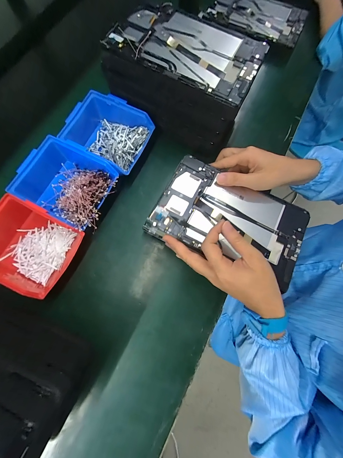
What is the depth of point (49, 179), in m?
0.310
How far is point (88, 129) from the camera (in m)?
0.341
